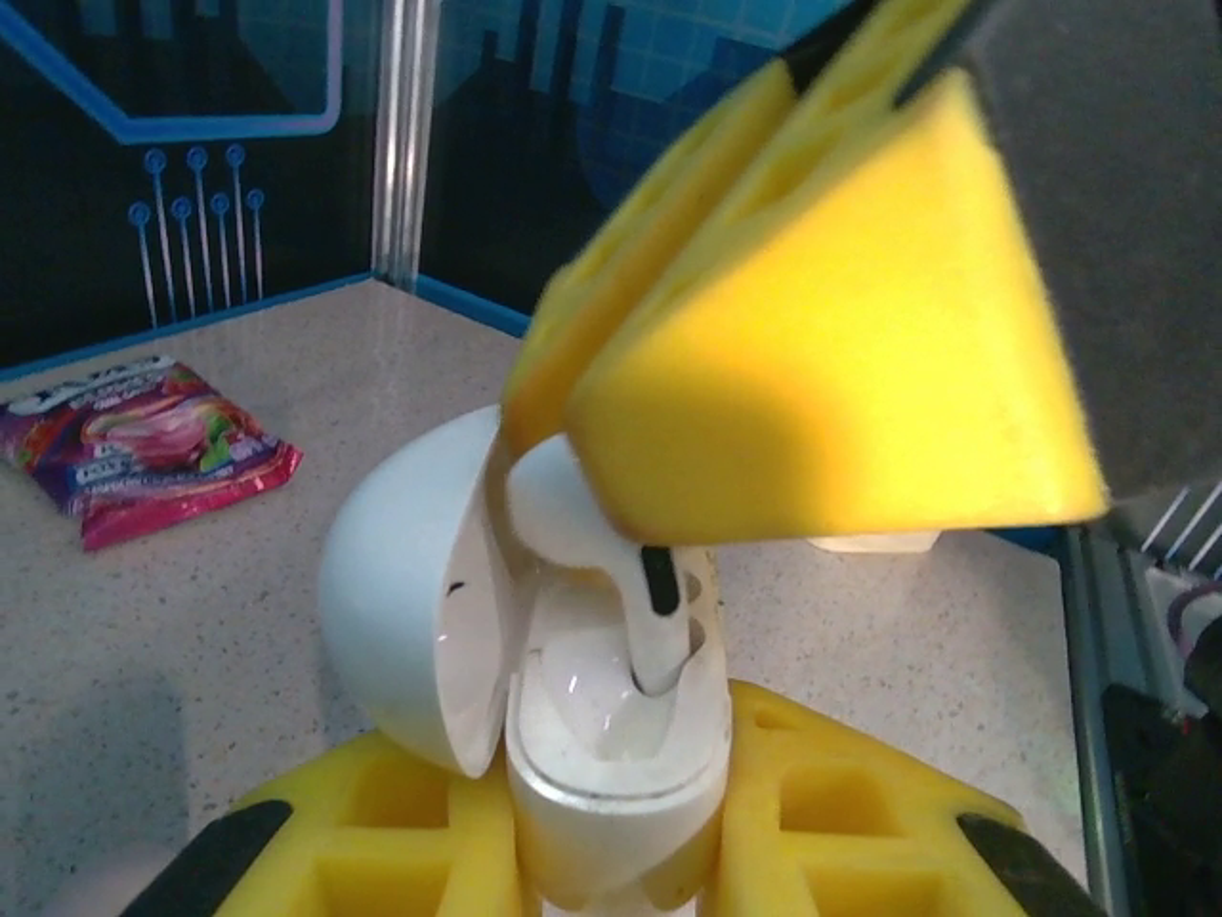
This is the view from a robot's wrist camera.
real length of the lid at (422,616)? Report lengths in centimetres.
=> 2.8 centimetres
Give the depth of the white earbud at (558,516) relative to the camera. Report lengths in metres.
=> 0.067 metres
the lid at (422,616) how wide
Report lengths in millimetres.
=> 16 millimetres
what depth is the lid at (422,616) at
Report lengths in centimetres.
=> 5.6 centimetres
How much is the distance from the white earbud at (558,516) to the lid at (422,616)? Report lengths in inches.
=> 0.6 inches
